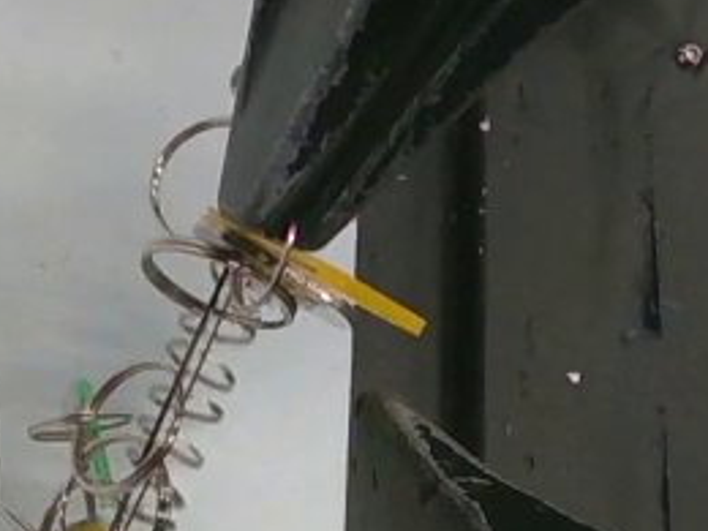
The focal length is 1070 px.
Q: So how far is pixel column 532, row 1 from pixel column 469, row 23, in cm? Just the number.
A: 0.6
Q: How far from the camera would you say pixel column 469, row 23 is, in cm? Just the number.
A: 10.5
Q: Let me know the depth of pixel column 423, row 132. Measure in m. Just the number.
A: 0.115
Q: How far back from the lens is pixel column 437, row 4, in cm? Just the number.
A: 10.4
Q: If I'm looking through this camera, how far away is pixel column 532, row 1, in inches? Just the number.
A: 4.1
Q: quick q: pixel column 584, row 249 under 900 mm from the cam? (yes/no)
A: yes
